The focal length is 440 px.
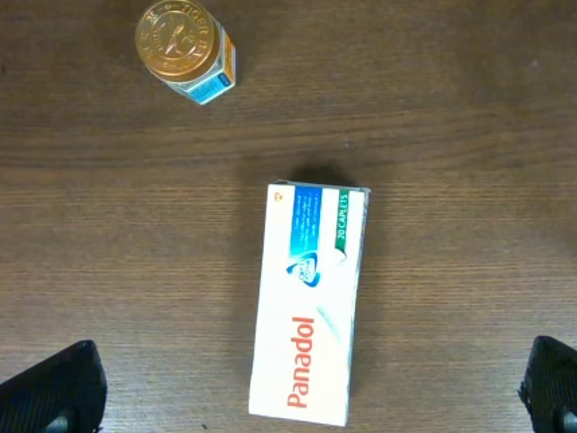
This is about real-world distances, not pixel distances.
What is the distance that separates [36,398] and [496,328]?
0.231m

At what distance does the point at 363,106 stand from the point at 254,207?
86 millimetres

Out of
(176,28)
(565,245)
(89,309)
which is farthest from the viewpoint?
(89,309)

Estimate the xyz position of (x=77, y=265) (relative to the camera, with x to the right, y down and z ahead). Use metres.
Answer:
(-0.125, 0.029, 0.269)

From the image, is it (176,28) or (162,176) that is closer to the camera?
(176,28)

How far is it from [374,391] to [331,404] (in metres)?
0.039

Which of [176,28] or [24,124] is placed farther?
[24,124]

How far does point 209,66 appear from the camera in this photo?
0.704 feet

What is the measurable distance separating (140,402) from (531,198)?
256 millimetres

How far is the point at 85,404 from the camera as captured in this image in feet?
0.302

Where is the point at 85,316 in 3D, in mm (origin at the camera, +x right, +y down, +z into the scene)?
(-120, 59, 268)

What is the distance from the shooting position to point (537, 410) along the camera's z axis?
89mm

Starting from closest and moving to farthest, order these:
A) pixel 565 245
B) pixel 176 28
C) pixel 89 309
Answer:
pixel 176 28
pixel 565 245
pixel 89 309

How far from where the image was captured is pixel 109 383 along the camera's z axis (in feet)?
0.871

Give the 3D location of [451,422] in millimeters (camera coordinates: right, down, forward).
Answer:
(92, 117, 243)

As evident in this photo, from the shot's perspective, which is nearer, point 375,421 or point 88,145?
point 375,421

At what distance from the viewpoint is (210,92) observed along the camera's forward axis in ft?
0.797

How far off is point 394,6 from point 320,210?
132 mm

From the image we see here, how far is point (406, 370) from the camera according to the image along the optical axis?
24.6cm

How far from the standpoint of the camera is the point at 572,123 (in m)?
0.236

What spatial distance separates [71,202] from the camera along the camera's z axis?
0.270m

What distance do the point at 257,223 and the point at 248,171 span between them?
31 millimetres

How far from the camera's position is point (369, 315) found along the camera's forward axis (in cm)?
24.8
